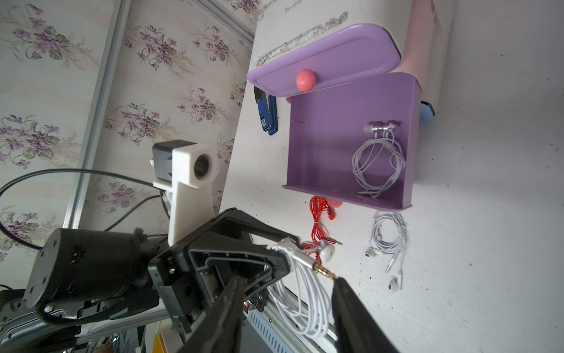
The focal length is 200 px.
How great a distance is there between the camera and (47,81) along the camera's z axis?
0.48 m

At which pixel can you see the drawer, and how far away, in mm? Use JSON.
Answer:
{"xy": [320, 146], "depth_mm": 357}

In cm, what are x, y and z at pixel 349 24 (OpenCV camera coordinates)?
(5.5, -11.7, 16.6)

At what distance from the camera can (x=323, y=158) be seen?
1.154 feet

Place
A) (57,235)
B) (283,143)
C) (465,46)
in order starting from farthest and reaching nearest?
(283,143) > (465,46) > (57,235)

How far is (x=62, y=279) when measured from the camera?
0.498ft

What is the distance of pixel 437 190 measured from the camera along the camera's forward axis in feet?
0.93

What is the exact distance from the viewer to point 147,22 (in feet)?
1.95

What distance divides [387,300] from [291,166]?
0.819ft

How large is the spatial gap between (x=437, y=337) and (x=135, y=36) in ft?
3.01

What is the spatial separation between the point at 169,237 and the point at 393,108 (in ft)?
0.98

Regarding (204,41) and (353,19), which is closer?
(353,19)

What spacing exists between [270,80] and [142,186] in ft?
1.94

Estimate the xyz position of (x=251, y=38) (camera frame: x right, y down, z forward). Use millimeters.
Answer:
(-125, -506, 784)

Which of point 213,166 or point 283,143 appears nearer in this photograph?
point 213,166

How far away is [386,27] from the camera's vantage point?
16.0 centimetres

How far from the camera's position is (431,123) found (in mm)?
302

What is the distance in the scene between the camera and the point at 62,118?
1.649ft
